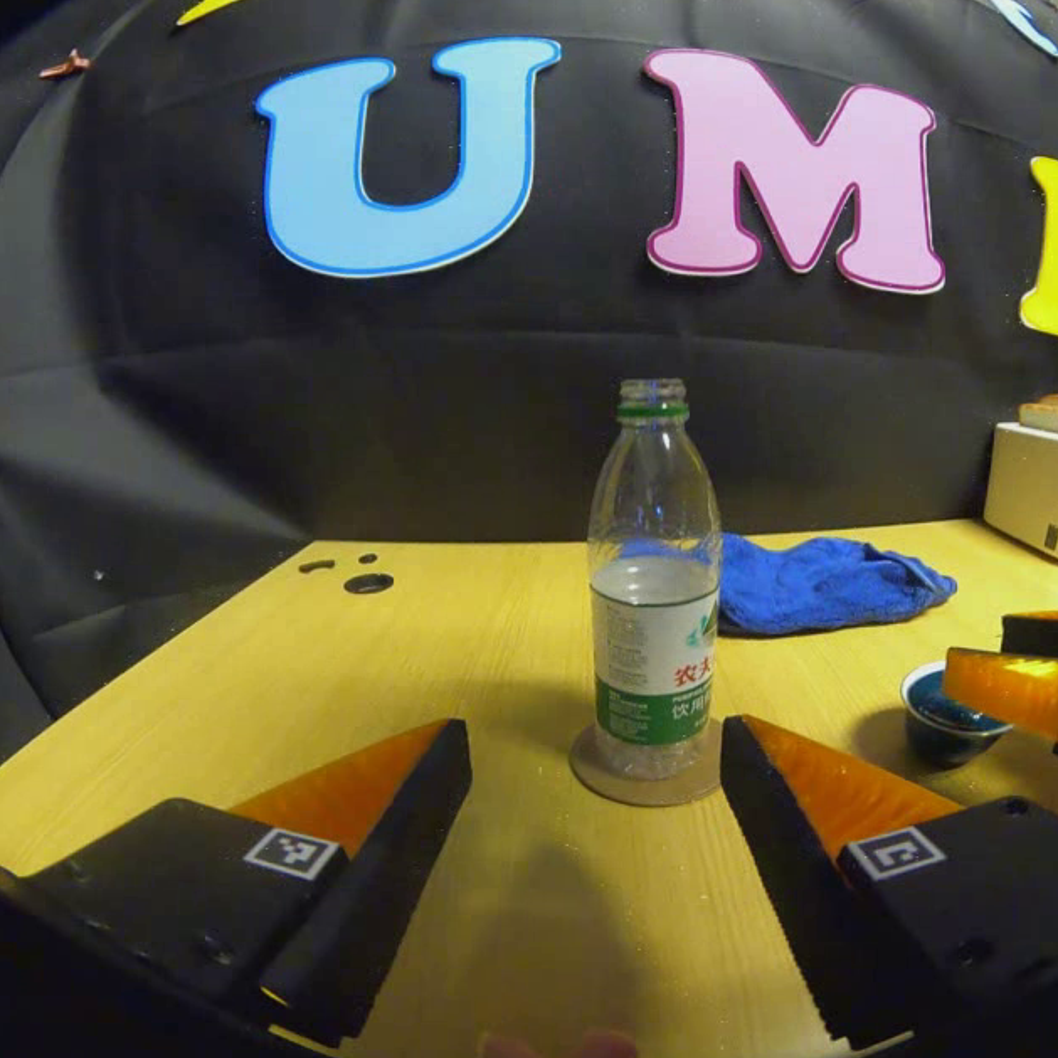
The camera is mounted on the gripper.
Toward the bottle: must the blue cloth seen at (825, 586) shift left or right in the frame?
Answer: Left.
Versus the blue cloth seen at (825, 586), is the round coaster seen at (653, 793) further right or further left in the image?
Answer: Left.
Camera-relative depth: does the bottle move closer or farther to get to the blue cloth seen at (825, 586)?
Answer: Farther.
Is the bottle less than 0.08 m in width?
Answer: Yes.
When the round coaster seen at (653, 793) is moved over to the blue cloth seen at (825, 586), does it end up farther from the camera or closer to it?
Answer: Farther.
